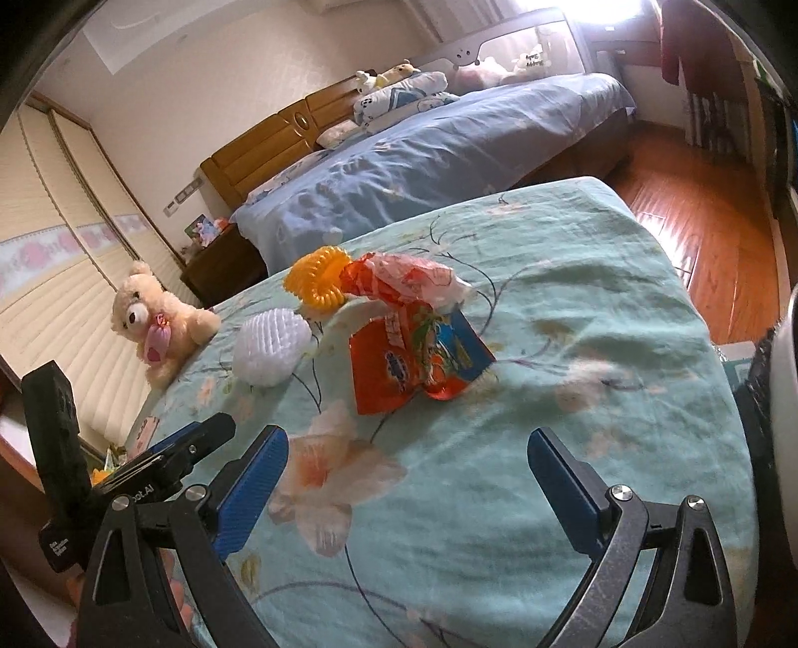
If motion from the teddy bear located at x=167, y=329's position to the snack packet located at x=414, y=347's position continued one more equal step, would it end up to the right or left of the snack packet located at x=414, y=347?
right
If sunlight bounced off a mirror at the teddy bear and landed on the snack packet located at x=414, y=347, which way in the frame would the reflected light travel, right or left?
right
